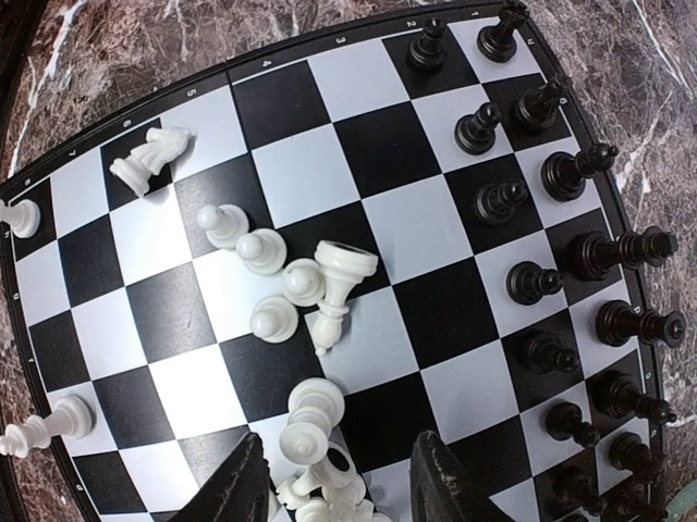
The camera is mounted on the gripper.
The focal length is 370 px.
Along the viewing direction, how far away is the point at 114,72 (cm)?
Roughly 15.5 cm.
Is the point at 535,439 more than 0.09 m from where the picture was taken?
Yes.
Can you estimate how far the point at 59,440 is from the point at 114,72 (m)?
Roughly 0.185 m.
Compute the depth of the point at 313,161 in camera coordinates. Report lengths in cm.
Roughly 13.1 cm.
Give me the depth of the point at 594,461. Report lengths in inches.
Roughly 4.7 in.
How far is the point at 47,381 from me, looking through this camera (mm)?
Roughly 127 mm.
